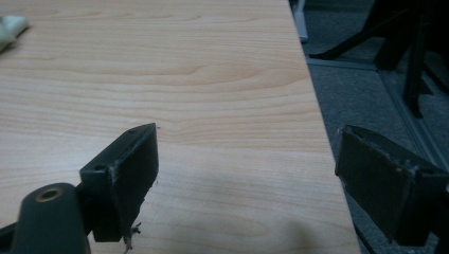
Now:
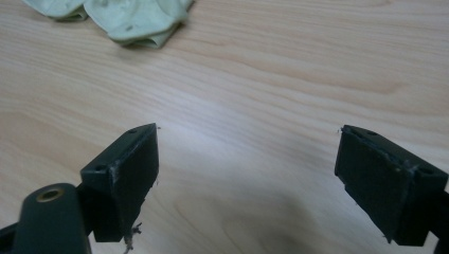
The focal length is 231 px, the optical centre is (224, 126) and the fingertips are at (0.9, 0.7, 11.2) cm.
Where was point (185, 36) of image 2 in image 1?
[14, 56]
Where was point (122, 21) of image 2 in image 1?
out of view
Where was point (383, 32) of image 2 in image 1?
[193, 35]
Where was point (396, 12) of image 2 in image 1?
[204, 22]
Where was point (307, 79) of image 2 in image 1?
[128, 74]
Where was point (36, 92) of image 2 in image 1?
out of view
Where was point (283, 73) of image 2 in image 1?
[108, 73]
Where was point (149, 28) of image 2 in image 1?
out of view
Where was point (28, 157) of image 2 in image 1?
out of view
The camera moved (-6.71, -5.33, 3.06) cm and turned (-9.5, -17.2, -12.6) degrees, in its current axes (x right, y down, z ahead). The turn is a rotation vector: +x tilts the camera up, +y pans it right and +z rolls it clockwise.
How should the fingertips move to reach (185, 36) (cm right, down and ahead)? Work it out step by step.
In image 1: (14, 56)
Lens distortion: small
With the camera's turn undone = (14, 56) rotated by (9.5, 17.2, 12.6) degrees = (126, -4)
Parallax in x = 126 − 185 = -59 px
Pixels from centre = 126 − 224 = -98 px
Depth = (focal length × move right − pixels from centre × move ahead) / parallax = (231 × (-6.71) − (-98) × 3.06) / (-59) = (-1550.01 − (-299.88)) / (-59) = -1250.13 / (-59) = 21.2 cm
Right of the camera = (x − centre x) × depth / focal length = (185 − 224) × 21.2 / 231 = -3.6 cm
Down from the camera = (y − centre y) × depth / focal length = (36 − 126) × 21.2 / 231 = -8.3 cm
From the fingertips = (right, down, depth) − fingertips = (-3.6, -8.3, 21.2) − (0.9, 0.7, 11.2) = (-4.5, -9.0, 10.0) cm
Between the fingers? no
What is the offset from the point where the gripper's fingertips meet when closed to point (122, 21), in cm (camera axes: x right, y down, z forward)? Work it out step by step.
In image 1: out of view, so can't triangulate
Depth by eye ≈ 21.2 cm
Right of the camera = (x − centre x) × depth / focal length = (122 − 224) × 21.2 / 231 = -9.4 cm
Down from the camera = (y − centre y) × depth / focal length = (21 − 126) × 21.2 / 231 = -9.6 cm
From the fingertips = (right, down, depth) − fingertips = (-9.4, -9.6, 21.2) − (0.9, 0.7, 11.2) = (-10.3, -10.3, 10.0) cm
Between the fingers? no
